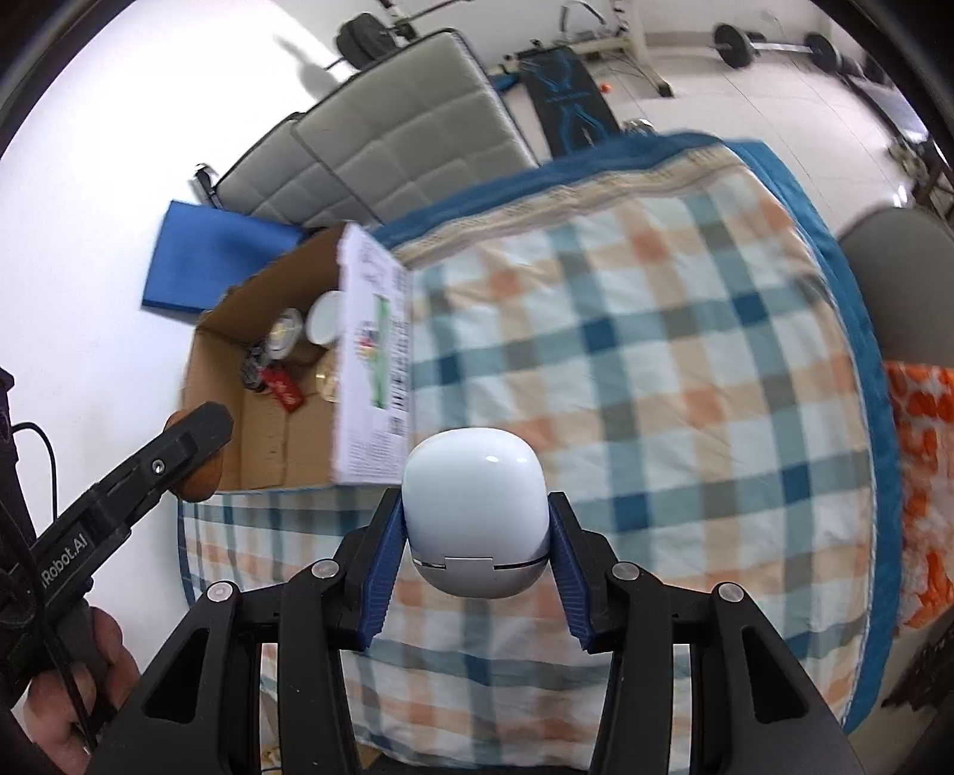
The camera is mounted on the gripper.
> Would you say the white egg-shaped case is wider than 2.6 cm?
Yes.
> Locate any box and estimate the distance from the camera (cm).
(262, 441), 45 cm
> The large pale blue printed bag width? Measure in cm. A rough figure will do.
No large pale blue printed bag in this image.
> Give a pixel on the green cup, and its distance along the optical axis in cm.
Not in view.
